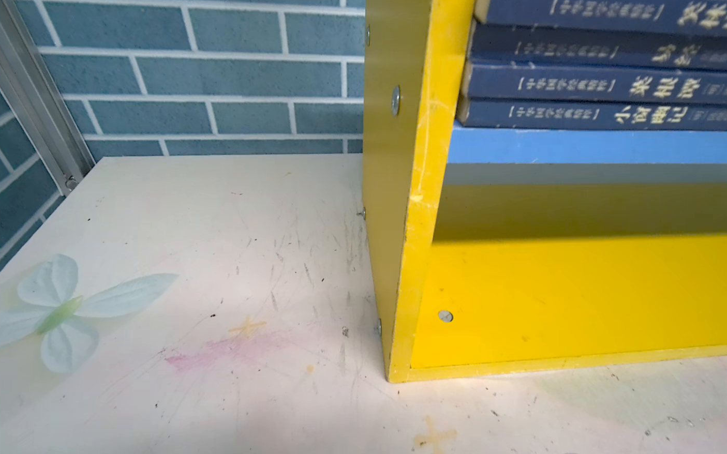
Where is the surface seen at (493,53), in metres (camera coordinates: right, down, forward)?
(0.038, -0.046, 0.104)

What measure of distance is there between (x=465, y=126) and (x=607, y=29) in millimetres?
44

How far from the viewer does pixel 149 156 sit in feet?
1.386

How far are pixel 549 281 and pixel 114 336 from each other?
0.306 metres

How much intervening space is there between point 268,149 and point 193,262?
21.3 centimetres

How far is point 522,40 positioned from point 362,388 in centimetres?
17.5

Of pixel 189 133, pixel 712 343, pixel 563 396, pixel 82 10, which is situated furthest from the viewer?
pixel 189 133

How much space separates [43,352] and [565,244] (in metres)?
0.381

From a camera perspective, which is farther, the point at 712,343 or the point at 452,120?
the point at 712,343

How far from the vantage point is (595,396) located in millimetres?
193

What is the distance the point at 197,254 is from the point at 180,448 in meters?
0.153

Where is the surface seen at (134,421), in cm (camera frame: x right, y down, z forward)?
(-12.4, 9.9, 18.7)

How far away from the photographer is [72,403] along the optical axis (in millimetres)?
196

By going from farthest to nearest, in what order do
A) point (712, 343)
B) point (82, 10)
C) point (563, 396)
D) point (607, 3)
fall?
point (82, 10)
point (712, 343)
point (563, 396)
point (607, 3)

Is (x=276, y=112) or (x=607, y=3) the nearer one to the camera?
(x=607, y=3)

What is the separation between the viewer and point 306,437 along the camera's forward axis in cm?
17.8

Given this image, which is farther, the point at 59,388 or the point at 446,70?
the point at 59,388

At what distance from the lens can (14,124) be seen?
38.8 cm

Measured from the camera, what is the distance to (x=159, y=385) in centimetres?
20.3

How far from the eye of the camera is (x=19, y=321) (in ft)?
0.797

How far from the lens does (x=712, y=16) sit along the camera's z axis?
9.8 centimetres

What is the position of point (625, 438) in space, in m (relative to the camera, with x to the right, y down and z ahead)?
(0.147, 0.110, 0.173)

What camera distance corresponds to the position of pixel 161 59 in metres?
0.404
